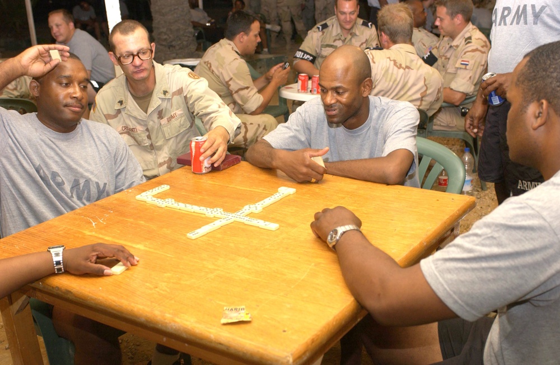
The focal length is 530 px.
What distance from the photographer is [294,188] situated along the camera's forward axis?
7.48 feet

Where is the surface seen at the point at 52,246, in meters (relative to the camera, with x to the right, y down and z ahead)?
(-0.73, 0.21, 1.69)

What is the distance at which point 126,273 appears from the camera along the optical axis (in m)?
1.61

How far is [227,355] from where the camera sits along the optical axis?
1.29 m

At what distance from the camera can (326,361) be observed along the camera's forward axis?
2748mm

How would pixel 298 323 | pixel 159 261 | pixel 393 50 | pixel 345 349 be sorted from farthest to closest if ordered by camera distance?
pixel 393 50, pixel 345 349, pixel 159 261, pixel 298 323

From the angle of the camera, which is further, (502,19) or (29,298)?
(502,19)

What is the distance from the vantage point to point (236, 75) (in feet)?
16.5

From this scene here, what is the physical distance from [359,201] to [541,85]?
889 mm

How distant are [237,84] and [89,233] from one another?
3332mm

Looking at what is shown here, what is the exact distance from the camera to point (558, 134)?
4.37 ft

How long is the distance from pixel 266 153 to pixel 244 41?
3.13 metres

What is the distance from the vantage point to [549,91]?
4.41 ft

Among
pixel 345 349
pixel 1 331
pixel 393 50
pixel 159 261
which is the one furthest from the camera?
pixel 393 50

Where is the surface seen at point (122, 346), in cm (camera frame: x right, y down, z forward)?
(-87, 91, 291)

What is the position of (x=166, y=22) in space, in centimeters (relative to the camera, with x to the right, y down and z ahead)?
(-187, -264, 870)

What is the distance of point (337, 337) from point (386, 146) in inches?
50.8

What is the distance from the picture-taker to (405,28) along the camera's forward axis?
470 centimetres

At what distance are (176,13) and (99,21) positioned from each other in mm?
3011

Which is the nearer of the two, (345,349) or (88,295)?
(88,295)

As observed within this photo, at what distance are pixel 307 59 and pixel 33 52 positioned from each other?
4.23 m

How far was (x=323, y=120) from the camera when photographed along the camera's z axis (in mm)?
2805

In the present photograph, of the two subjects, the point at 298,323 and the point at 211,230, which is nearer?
the point at 298,323
